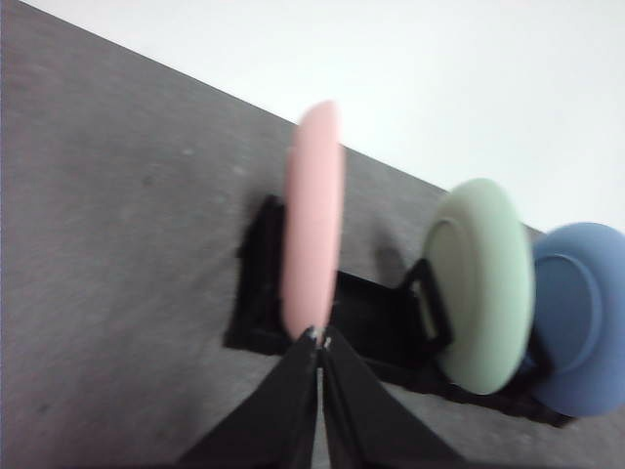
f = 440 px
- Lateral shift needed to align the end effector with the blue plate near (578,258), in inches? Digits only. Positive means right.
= 9.9
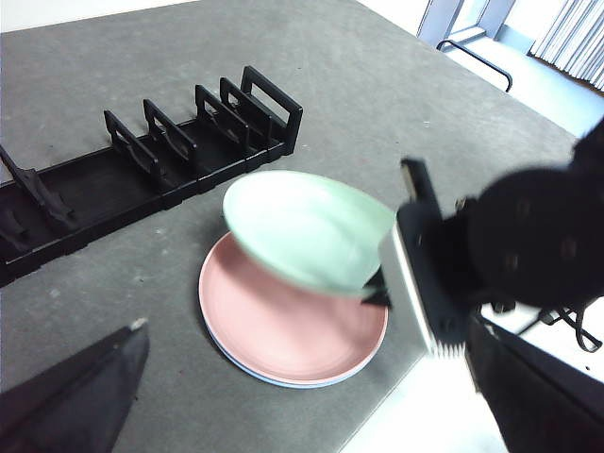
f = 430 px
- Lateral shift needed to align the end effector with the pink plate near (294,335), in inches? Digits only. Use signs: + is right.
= -0.6
